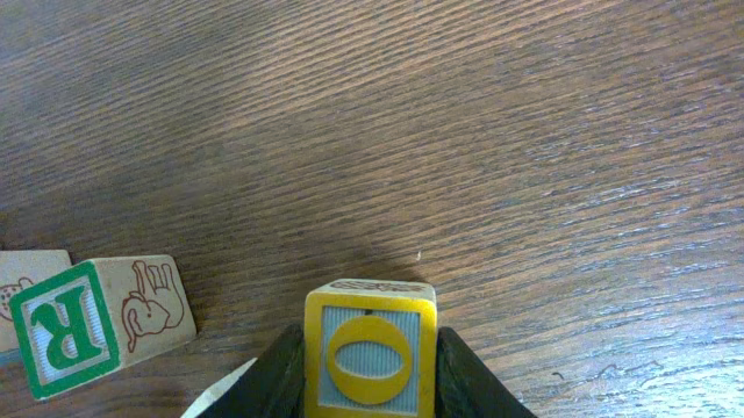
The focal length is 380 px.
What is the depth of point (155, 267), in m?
0.12
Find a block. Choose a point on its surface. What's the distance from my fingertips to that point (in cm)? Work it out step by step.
Where the fingertips would meet: pixel (367, 346), depth ~ 9.5 cm
Block: pixel (370, 317), depth ~ 8.2 cm
Ahead = object depth - fingertip depth = 8.2 - 9.5 = -1.3 cm
Right of the fingertips ~ 0.1 cm
Down from the fingertips ~ -1.1 cm
Distance = sqrt(ahead**2 + right**2 + down**2) = sqrt((-1.3)**2 + 0.1**2 + (-1.1)**2) = 1.7 cm
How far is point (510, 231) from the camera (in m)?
0.11
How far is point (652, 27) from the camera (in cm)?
11.0
